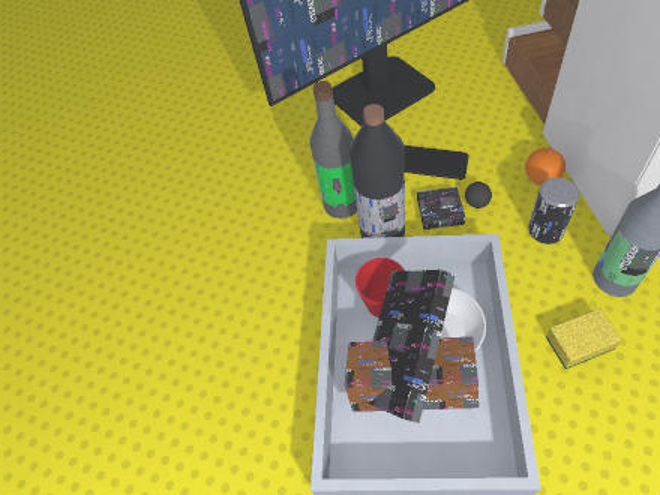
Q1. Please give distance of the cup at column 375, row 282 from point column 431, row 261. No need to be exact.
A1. roughly 11 centimetres

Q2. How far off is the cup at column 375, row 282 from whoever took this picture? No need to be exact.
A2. The depth is 94 centimetres.

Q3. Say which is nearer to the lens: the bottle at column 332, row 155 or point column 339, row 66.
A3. The bottle at column 332, row 155 is in front.

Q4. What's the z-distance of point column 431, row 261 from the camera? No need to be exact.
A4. That's 96 centimetres.

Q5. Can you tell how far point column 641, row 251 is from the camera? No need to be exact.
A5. 77 centimetres, roughly.

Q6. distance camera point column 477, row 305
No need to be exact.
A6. Depth: 87 centimetres.

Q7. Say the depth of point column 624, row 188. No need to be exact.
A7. It's roughly 86 centimetres from the lens.

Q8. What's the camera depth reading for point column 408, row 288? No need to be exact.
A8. About 78 centimetres.

